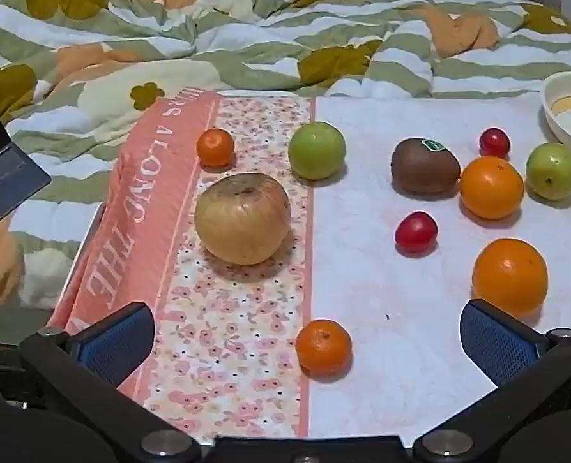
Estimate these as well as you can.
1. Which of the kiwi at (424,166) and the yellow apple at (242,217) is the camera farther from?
The kiwi.
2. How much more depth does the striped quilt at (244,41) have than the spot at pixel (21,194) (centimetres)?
25.9 cm.
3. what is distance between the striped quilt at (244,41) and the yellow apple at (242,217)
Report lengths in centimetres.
77.8 cm.
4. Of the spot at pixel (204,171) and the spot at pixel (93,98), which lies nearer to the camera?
The spot at pixel (204,171).
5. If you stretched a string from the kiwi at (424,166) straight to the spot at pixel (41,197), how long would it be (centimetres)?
61.5 cm.
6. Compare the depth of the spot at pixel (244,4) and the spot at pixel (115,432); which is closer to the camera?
The spot at pixel (115,432).
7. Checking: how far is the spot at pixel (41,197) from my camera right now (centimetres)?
71.8 cm.
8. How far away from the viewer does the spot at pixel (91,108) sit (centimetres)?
82.8 cm.
